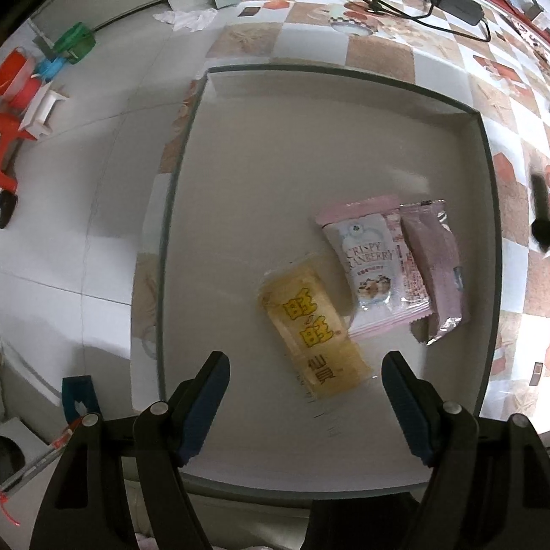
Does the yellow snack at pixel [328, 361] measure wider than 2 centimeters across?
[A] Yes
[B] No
[A]
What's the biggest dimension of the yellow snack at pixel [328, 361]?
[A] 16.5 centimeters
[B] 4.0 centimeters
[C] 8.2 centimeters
[C]
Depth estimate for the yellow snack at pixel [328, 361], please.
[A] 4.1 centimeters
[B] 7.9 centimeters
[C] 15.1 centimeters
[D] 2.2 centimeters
[C]
